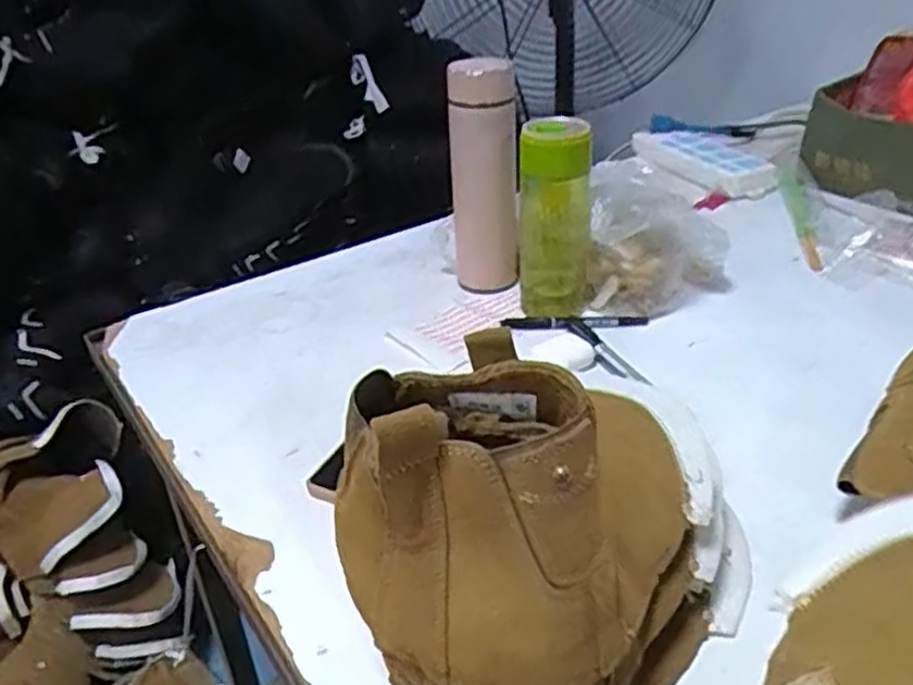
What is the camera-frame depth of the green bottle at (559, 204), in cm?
74.2
